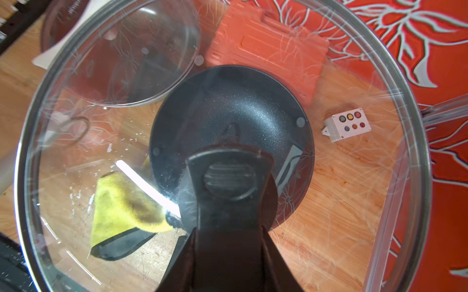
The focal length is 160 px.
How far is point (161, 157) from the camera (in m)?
0.298
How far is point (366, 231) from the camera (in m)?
0.373
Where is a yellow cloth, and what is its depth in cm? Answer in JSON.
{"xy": [125, 209], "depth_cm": 27.1}
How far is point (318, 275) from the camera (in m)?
0.346
